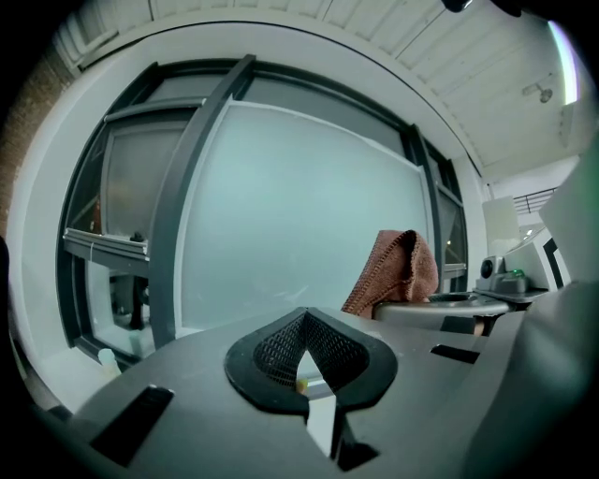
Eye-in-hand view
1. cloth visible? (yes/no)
Yes.
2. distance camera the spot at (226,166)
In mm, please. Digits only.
570
